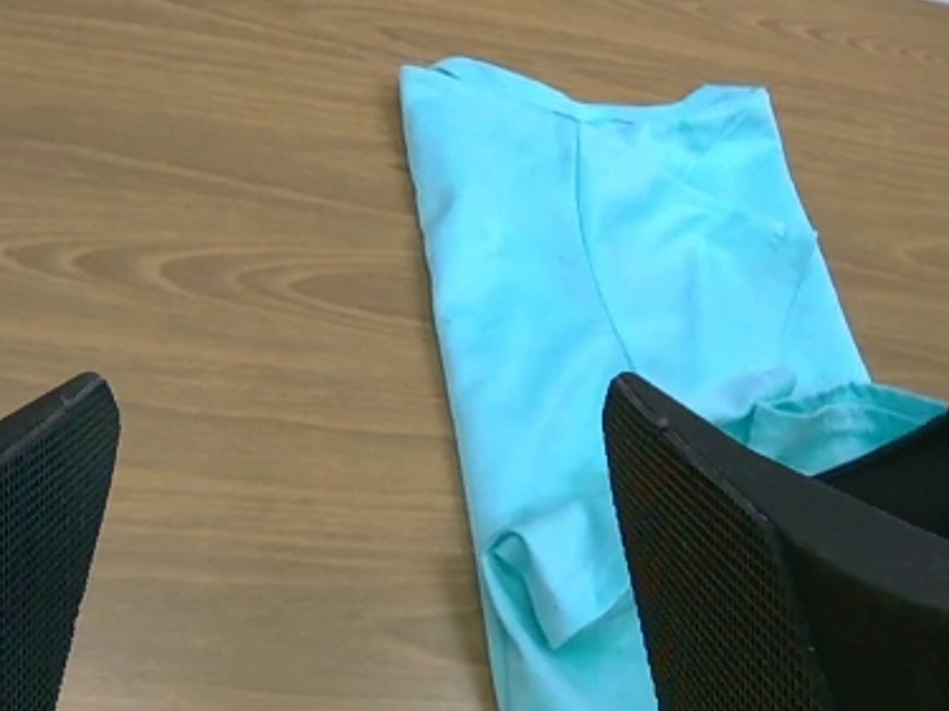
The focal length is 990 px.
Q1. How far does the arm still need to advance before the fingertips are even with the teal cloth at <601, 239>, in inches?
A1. I'd say 9.4 in.

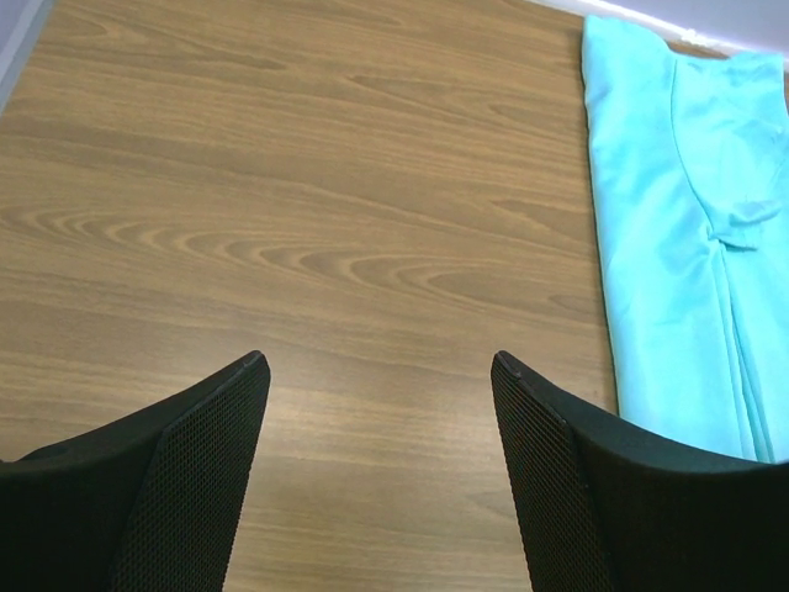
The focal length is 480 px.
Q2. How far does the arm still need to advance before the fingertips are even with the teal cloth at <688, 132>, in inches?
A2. I'd say 12.3 in.

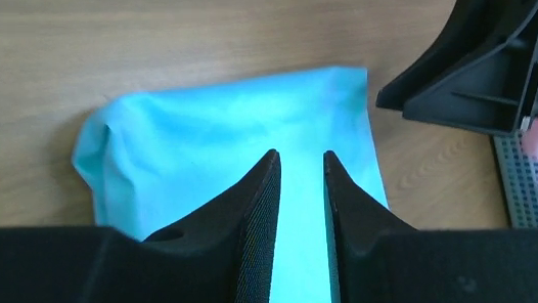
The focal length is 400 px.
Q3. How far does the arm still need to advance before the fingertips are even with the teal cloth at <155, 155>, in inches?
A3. I'd say 1.5 in.

